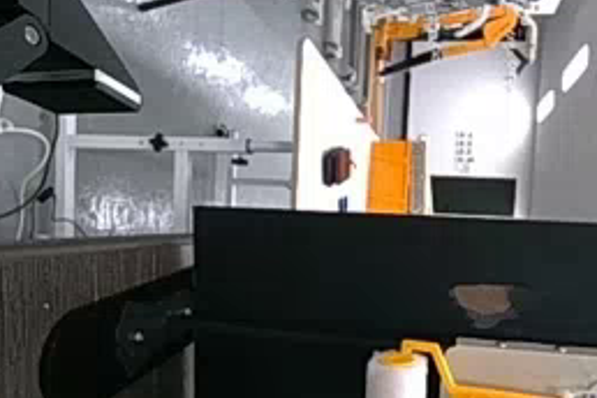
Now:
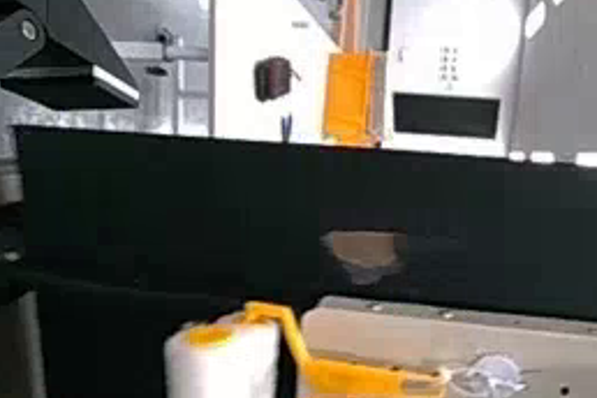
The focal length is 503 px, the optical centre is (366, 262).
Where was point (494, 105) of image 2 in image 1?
[511, 183]
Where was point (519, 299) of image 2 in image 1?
out of view
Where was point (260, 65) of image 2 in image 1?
[327, 155]
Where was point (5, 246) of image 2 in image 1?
[183, 303]
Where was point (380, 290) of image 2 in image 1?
[497, 332]
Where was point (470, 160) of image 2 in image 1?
[568, 225]
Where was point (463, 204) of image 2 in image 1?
[567, 260]
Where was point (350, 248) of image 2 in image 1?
[472, 299]
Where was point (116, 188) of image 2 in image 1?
[276, 254]
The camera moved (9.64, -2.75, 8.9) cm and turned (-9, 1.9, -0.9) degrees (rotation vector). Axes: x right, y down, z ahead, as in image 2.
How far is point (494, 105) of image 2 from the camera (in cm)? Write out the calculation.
In image 1: (511, 183)
Lens distortion: small
Corrected for the turn = (511, 183) rotated by (9, -1.9, 0.9) degrees = (500, 103)
Parallax in x = 500 - 494 = 6 px, too small to triangulate
Depth ~ 472.9 cm
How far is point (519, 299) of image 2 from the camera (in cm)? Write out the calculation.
In image 1: out of view, so can't triangulate
Depth ~ 37.2 cm
